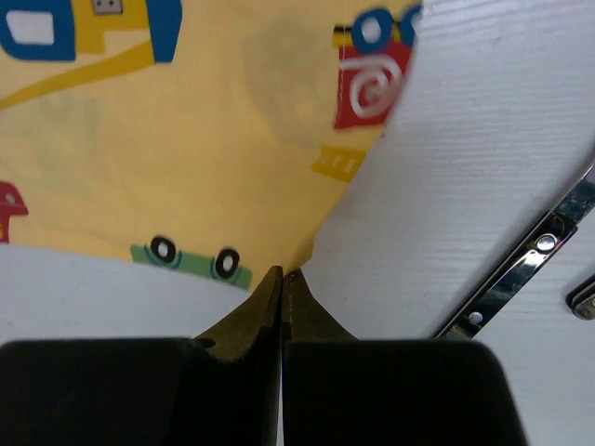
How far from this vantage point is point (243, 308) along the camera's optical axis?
3.91 inches

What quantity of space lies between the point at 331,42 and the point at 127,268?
0.590ft

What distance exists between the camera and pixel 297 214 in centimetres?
18.4

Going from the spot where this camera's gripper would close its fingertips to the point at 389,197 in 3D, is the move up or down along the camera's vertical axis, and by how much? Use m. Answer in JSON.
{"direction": "up", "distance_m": 0.033}

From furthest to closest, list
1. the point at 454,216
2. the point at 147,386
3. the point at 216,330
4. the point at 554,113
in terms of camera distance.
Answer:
the point at 454,216 > the point at 554,113 > the point at 216,330 > the point at 147,386

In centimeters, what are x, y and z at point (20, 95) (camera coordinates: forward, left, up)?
(19.6, 15.0, 7.0)

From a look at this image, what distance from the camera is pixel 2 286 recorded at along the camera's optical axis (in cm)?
27.1

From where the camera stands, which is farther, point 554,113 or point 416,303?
point 416,303

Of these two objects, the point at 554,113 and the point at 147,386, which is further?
the point at 554,113

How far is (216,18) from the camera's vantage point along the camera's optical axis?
15.7 cm

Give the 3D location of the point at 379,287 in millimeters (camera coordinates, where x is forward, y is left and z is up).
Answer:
(192, -42, -32)

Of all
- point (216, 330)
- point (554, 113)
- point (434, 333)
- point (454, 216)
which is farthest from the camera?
point (434, 333)

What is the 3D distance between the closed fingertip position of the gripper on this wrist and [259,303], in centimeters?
4.7

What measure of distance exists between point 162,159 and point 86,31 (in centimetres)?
6.9

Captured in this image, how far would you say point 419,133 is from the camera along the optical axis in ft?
0.528

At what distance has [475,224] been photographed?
0.168 m

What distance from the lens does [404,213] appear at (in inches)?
6.88

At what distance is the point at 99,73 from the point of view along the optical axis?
0.592ft

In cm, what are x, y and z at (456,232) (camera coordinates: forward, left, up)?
(17.2, -7.4, -0.3)

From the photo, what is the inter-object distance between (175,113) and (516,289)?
180 millimetres

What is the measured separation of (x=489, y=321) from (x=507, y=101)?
105mm

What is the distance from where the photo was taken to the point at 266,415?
6.7 centimetres

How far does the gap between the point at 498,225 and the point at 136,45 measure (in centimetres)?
18.7

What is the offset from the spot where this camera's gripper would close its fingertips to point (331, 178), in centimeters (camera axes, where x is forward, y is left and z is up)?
(2.7, -2.1, 4.2)

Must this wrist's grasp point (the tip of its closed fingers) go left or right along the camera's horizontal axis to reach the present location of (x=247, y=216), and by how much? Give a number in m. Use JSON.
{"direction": "left", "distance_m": 0.021}

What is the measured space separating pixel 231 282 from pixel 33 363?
0.602 ft

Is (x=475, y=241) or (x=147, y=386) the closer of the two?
(x=147, y=386)
